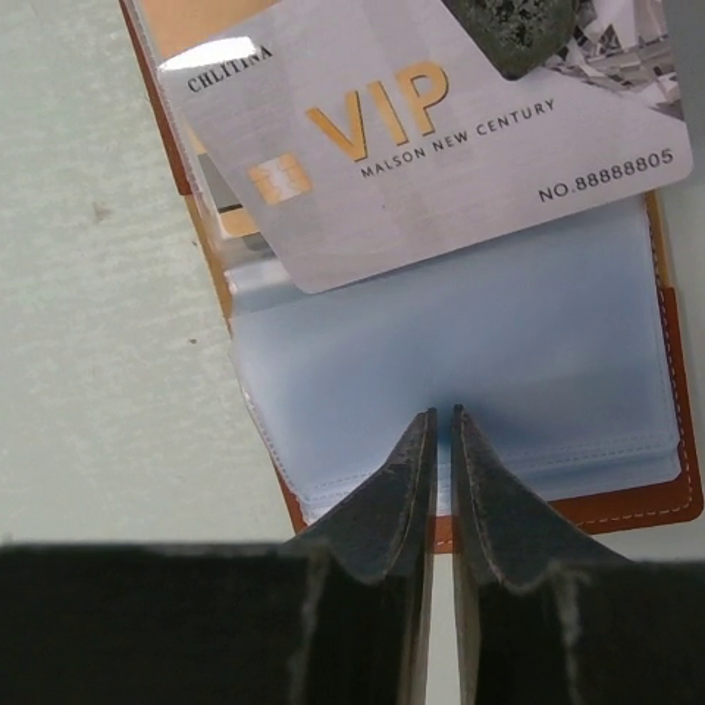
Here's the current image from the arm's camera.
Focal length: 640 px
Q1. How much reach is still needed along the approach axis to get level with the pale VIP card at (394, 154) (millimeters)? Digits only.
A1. 23

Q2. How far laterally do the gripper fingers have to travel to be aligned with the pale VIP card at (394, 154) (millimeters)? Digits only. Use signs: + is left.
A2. 9

